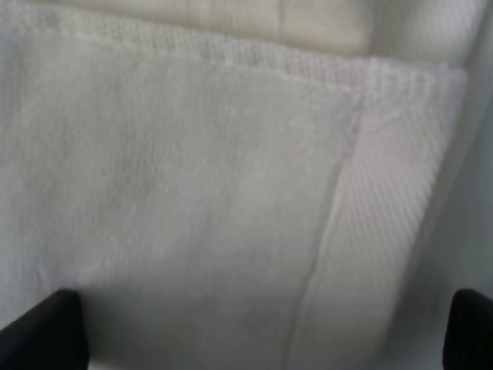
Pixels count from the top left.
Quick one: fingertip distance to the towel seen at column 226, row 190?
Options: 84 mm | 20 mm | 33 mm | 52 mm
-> 33 mm
